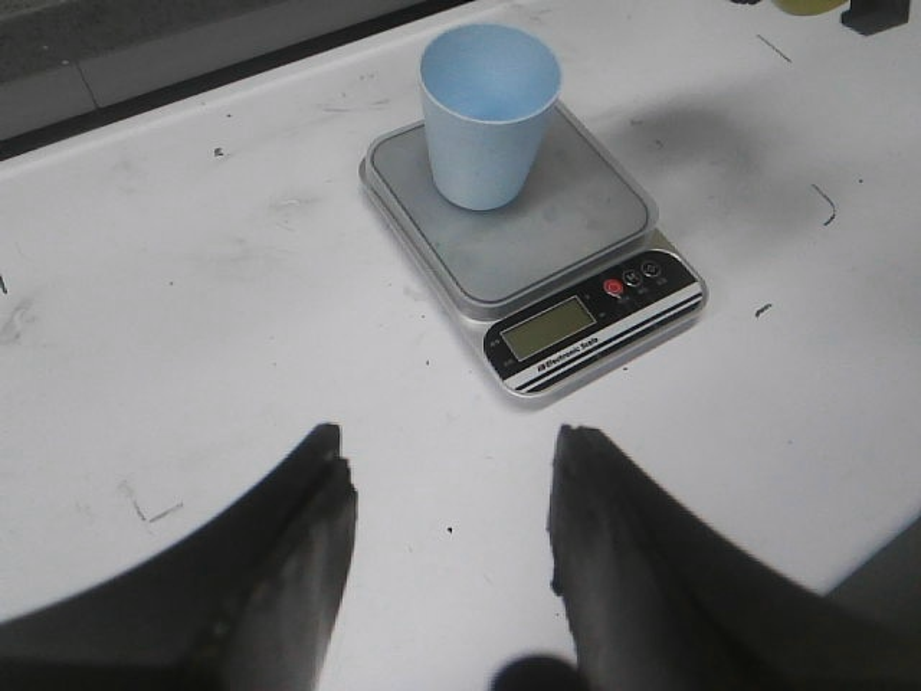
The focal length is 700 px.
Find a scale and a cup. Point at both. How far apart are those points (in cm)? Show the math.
Scale: at (561, 281), depth ≈ 41.2 cm
Cup: at (491, 78), depth ≈ 40.6 cm
Difference in the image plane ≈ 12.3 cm
Depth difference = 41.2 − 40.6 = 0.6 cm
Total distance = √(difference in the image plane² + depth difference²) = √(12.3² + 0.6²) = 12.3 cm
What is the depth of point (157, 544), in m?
0.350
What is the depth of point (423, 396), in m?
0.400
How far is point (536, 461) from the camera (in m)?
0.383
